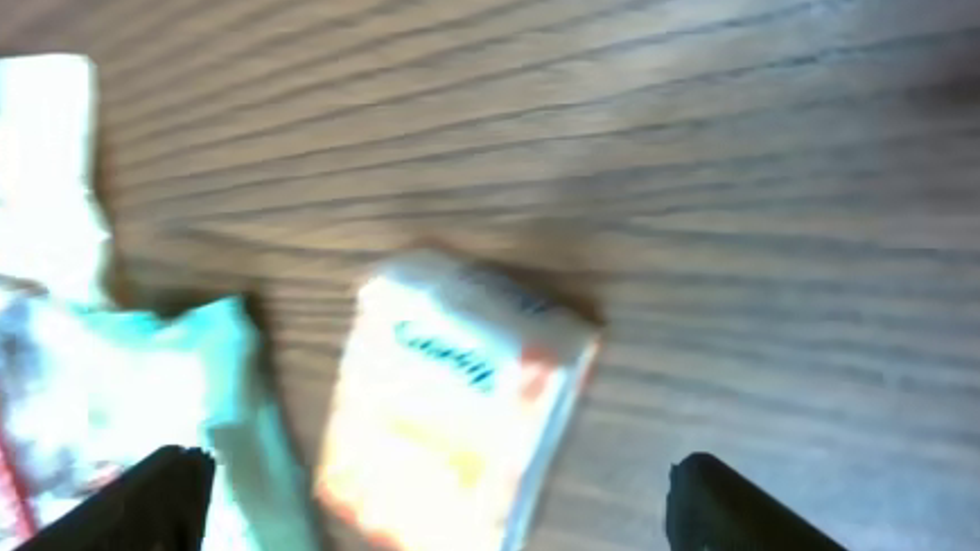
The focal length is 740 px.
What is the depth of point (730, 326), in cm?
15.2
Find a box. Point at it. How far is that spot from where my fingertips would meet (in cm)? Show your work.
Where the fingertips would meet: at (441, 487), depth ≈ 9.5 cm
Box: at (455, 425), depth ≈ 16.0 cm
Ahead = object depth − fingertip depth = 16.0 − 9.5 = 6.5 cm
Right of the fingertips ≈ 0.3 cm
Down from the fingertips ≈ 1.1 cm
Distance = √(ahead² + right² + down²) = √(6.5² + 0.3² + 1.1²) = 6.6 cm
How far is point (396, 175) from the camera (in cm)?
18.5
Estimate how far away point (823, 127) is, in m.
0.13
